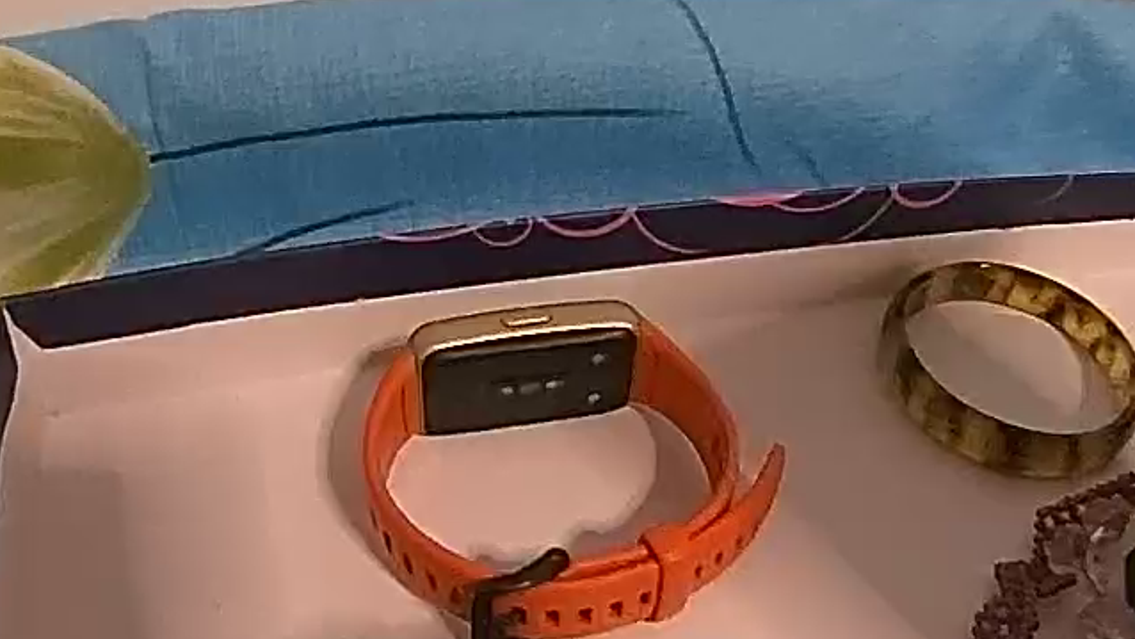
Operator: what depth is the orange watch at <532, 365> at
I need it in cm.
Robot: Approximately 20.1 centimeters.
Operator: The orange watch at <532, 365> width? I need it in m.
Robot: I'd say 0.067 meters.
